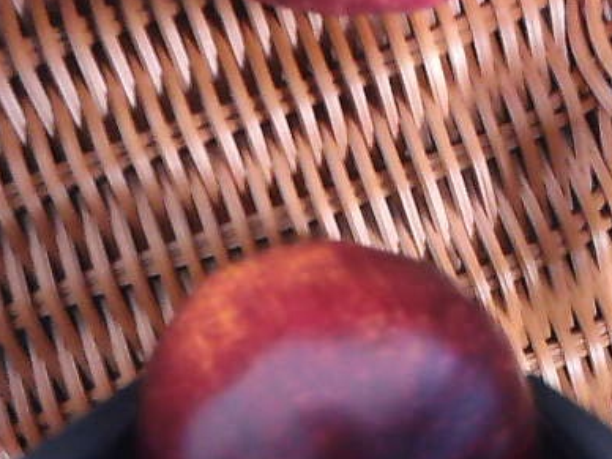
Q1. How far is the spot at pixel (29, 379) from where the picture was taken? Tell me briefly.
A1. 14.3 centimetres or so.

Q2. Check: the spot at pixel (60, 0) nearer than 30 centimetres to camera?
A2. yes

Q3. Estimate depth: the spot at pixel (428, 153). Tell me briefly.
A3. Depth: 14.1 centimetres.

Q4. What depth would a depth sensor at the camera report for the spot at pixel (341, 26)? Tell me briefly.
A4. 13.6 centimetres.

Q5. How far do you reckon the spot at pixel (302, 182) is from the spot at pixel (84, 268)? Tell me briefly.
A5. Around 4.6 centimetres.

